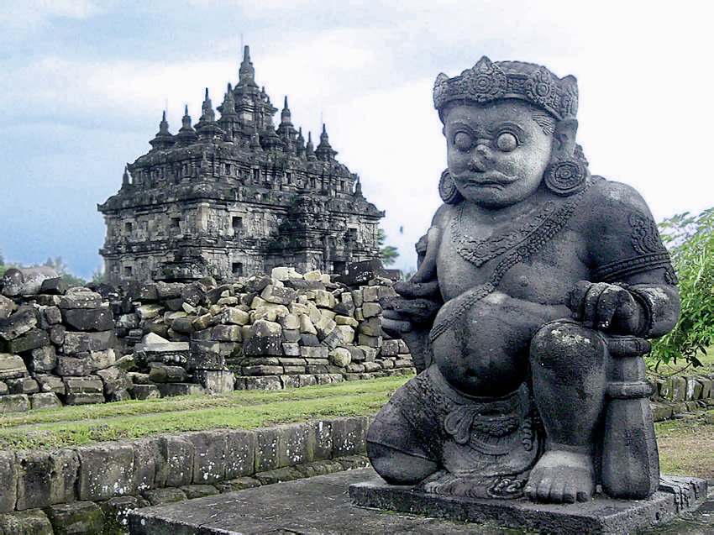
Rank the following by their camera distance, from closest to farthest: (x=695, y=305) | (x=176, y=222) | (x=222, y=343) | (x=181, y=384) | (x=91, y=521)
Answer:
(x=91, y=521), (x=695, y=305), (x=181, y=384), (x=222, y=343), (x=176, y=222)

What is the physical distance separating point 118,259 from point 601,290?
41.2 metres

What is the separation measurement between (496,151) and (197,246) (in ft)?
115

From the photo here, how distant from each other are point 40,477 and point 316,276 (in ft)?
41.4

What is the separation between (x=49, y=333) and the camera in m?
9.42

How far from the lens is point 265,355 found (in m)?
12.2

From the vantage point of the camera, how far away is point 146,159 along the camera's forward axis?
1639 inches

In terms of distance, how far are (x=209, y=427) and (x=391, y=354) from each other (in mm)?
9347

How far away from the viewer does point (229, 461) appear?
5.00m

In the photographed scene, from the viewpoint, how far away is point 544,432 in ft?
11.8

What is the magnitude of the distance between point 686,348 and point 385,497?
19.5 feet

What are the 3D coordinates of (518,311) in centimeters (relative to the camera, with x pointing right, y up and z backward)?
(69, -19, -355)

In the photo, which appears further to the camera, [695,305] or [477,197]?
[695,305]

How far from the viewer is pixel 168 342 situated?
12.8 metres

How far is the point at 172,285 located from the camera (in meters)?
14.6

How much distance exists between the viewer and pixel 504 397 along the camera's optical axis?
12.1ft

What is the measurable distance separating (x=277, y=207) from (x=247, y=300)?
2742 cm

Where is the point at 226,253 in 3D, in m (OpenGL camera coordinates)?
(-6.12, 0.67, -38.81)

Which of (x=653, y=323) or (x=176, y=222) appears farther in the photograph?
(x=176, y=222)

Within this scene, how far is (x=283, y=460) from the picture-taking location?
5340 mm

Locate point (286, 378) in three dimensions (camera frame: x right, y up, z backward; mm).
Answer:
(-1002, -1585, -11836)

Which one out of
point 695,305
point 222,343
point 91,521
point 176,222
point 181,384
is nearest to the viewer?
point 91,521
